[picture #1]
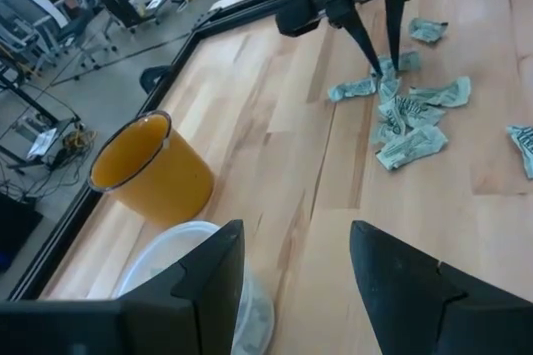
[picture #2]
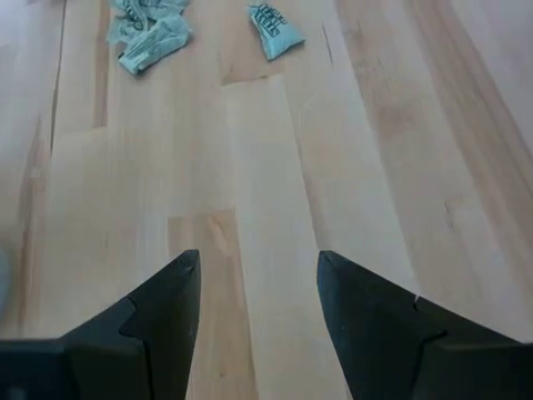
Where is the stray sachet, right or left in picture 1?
right
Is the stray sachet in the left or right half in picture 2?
left
